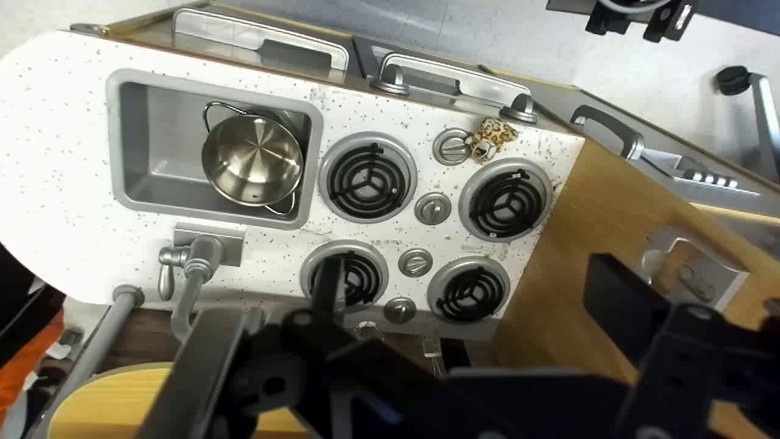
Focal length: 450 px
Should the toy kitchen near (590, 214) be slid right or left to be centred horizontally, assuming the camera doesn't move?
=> left
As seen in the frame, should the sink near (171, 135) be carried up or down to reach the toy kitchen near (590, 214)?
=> down
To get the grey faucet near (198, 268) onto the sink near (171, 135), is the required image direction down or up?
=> up
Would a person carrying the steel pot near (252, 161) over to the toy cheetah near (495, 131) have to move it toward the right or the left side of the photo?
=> right
